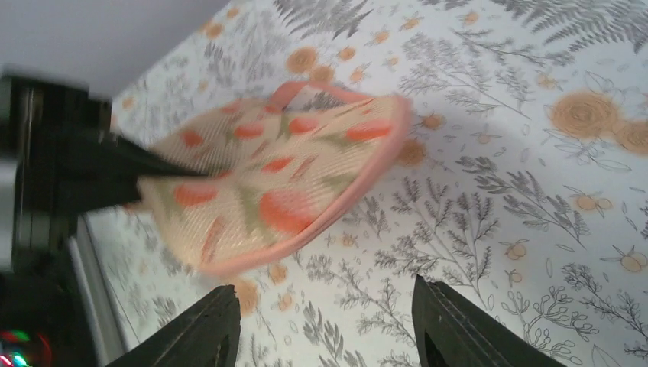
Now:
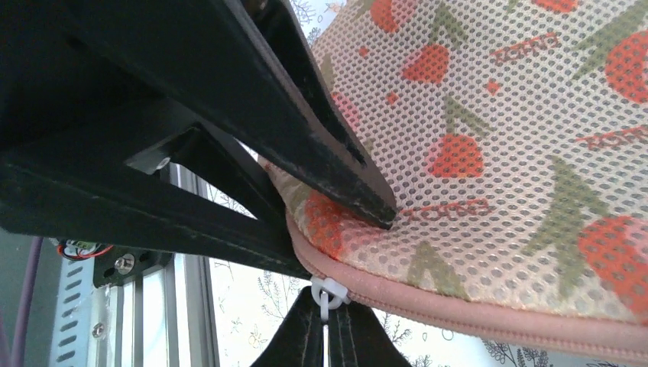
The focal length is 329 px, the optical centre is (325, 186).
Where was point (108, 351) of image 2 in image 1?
out of view
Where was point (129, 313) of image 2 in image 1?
out of view
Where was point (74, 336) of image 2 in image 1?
out of view
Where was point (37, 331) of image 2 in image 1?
out of view
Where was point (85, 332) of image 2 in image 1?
out of view
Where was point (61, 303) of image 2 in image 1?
out of view
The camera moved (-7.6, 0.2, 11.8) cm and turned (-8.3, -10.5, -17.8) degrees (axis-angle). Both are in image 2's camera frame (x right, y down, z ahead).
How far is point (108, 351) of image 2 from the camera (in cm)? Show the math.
Same point in image 1: out of view, so can't triangulate
Depth by eye ≈ 23.5 cm
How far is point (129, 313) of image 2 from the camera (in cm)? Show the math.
Same point in image 1: out of view, so can't triangulate
Depth by eye ≈ 24.4 cm
